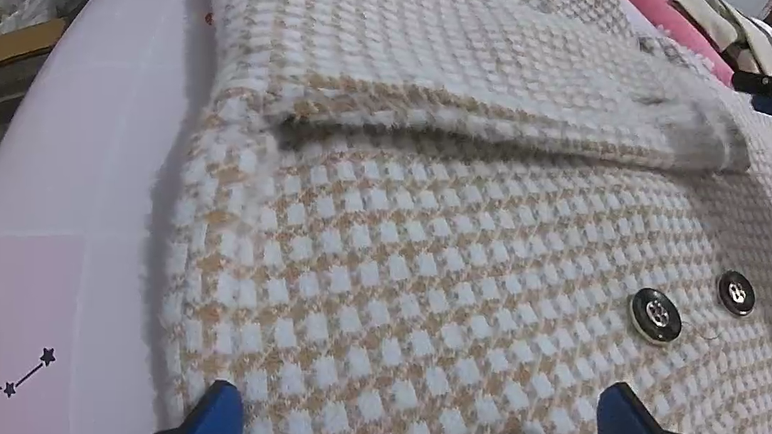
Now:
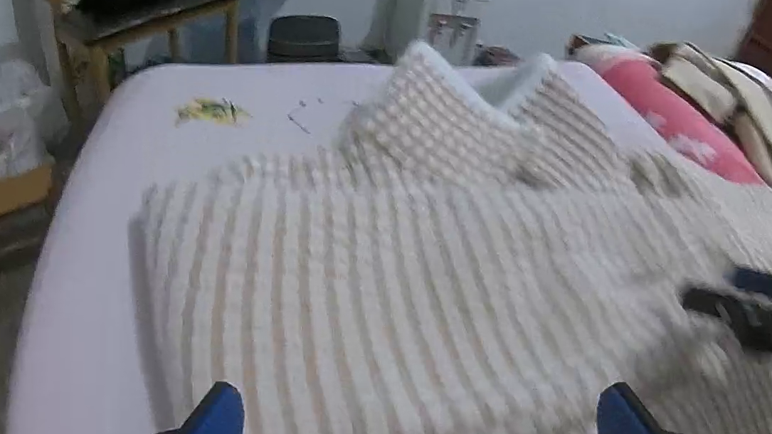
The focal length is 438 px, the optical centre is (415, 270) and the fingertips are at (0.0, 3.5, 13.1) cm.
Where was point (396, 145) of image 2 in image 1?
out of view
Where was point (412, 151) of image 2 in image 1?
out of view
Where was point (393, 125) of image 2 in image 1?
out of view
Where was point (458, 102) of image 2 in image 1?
out of view
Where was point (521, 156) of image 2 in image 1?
out of view
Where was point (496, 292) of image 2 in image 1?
[525, 59]
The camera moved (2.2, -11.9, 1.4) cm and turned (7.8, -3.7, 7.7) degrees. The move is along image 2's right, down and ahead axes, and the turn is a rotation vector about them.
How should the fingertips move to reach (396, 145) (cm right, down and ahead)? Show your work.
Match in image 1: out of view, so can't triangulate
Depth: about 30.1 cm
Right of the camera: about -1.3 cm
Down from the camera: about -8.8 cm
From the fingertips = (right, down, depth) - fingertips = (-1.3, -8.8, 30.1) - (0.0, 3.5, 13.1) = (-1.3, -12.3, 17.0) cm
Between the fingers? no
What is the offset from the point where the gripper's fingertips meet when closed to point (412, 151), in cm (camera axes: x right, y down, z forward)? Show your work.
Match in image 1: out of view, so can't triangulate
Depth: about 30.5 cm
Right of the camera: about -0.2 cm
Down from the camera: about -8.5 cm
From the fingertips = (right, down, depth) - fingertips = (-0.2, -8.5, 30.5) - (0.0, 3.5, 13.1) = (-0.2, -12.0, 17.4) cm
Between the fingers? no
